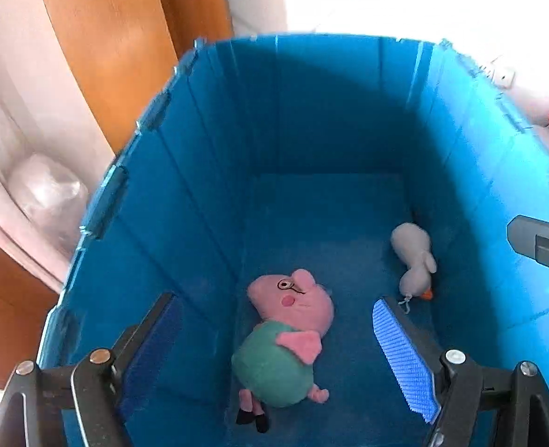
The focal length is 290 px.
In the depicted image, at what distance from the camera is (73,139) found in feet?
2.865

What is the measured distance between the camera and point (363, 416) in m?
0.318

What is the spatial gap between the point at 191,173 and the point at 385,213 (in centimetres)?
35.7

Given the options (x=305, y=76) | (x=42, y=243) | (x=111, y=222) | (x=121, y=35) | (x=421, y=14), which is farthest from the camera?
(x=42, y=243)

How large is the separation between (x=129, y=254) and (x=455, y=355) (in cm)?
21.3

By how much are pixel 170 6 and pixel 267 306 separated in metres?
0.619

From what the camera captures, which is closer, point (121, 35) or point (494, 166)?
point (494, 166)

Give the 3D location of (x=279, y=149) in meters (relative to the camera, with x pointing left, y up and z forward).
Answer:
(-0.009, 0.141, 0.539)

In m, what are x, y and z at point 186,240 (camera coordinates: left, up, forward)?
(0.093, -0.018, 0.294)

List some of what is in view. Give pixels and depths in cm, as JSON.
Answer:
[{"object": "white duck plush", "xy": [413, 264], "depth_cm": 40.1}, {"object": "pink pig plush", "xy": [285, 334], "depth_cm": 32.5}, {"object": "deep blue bin", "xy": [164, 231], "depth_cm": 25.3}]

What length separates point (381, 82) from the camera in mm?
414

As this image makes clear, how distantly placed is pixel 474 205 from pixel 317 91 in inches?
11.90

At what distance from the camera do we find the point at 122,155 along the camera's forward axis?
0.671 ft

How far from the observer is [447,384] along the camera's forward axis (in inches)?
2.57

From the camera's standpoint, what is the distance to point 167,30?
1.562 ft

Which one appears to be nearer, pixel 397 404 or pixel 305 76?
pixel 397 404

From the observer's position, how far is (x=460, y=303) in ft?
1.037

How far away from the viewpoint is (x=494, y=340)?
0.759 feet
